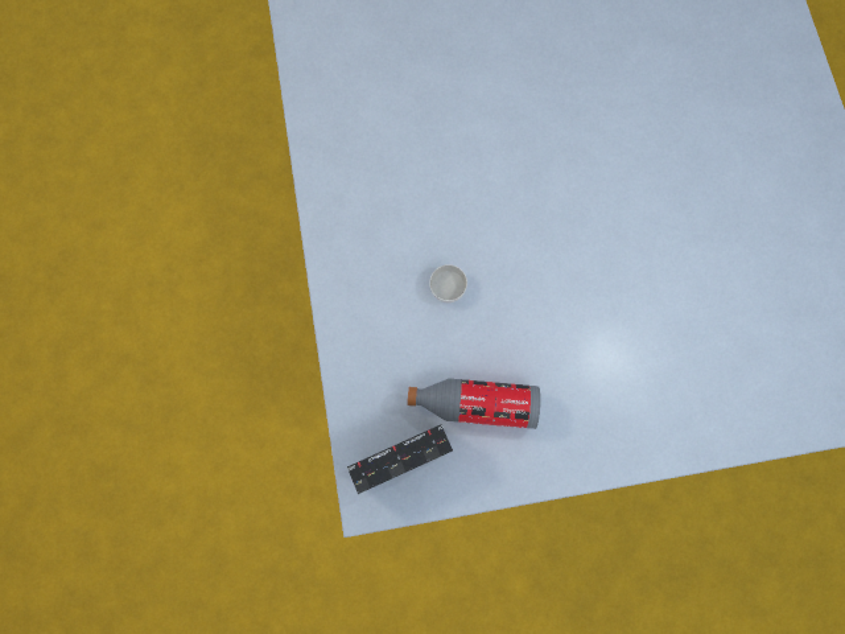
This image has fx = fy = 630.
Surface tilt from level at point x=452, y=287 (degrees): 0°
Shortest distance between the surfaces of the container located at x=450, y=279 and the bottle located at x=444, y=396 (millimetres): 127 mm
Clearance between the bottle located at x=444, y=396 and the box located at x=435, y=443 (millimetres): 10 mm
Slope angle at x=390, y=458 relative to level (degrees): 0°
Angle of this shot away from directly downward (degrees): 13°
